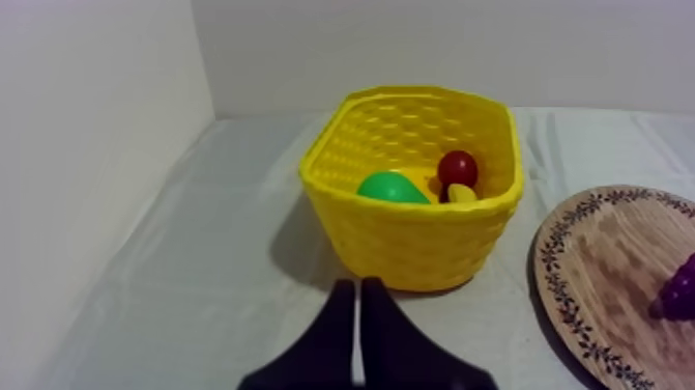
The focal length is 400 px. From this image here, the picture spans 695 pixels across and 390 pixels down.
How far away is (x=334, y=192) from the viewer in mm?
308

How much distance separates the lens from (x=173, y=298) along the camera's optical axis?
380 millimetres

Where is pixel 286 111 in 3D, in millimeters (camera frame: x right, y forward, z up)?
(-112, 718, 153)

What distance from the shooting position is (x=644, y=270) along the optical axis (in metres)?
0.312

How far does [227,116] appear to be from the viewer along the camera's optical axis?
29.00 inches

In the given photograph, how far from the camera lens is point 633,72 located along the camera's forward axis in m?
0.575

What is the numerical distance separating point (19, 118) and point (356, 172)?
371 mm

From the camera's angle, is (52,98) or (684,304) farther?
(52,98)

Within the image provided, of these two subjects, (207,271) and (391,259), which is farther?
(207,271)

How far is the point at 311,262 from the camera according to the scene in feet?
1.312

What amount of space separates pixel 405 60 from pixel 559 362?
0.520 meters

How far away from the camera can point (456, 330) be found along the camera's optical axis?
0.313m

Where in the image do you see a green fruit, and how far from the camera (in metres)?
[391,189], 0.377 metres

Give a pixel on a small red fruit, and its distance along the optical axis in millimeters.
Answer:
[457, 167], 448 millimeters

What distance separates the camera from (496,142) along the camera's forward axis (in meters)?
0.415

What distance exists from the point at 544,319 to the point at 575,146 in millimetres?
318

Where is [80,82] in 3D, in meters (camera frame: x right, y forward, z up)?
(-0.303, 0.368, 0.128)

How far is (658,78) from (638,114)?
0.317 feet

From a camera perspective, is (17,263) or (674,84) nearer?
(17,263)
